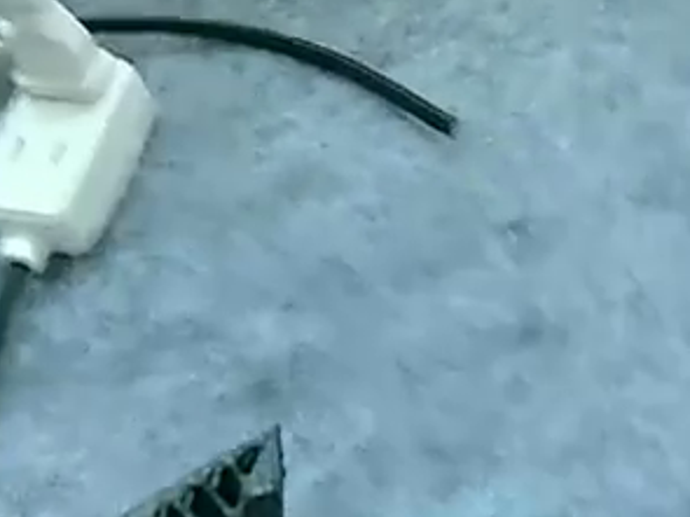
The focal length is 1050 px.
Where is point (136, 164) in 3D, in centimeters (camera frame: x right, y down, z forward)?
(-5.2, -2.3, 26.4)

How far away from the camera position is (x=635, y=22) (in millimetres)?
256

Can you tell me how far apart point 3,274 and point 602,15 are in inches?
6.14

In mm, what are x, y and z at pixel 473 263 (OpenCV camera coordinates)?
(28, 1, 231)

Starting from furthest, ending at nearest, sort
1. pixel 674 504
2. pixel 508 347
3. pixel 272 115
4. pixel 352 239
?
pixel 272 115
pixel 352 239
pixel 508 347
pixel 674 504

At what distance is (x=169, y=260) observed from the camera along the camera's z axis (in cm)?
24.7

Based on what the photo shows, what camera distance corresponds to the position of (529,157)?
0.795ft

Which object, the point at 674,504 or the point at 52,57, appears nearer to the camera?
the point at 674,504

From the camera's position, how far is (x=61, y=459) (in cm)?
22.6

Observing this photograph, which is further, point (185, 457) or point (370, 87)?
point (370, 87)

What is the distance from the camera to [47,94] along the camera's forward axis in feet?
0.83

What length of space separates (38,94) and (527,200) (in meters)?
0.12

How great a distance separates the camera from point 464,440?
0.21m

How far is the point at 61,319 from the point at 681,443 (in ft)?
0.46

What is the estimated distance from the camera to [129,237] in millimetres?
253

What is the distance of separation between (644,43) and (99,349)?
0.478 ft

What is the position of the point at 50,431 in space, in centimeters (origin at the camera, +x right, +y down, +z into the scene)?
(-6.5, 3.8, 23.0)

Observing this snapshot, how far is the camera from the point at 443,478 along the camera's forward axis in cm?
20.7

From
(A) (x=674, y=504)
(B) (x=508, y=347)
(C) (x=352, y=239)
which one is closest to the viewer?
(A) (x=674, y=504)

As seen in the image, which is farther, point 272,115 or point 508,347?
point 272,115

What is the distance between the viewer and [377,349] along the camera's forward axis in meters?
0.23
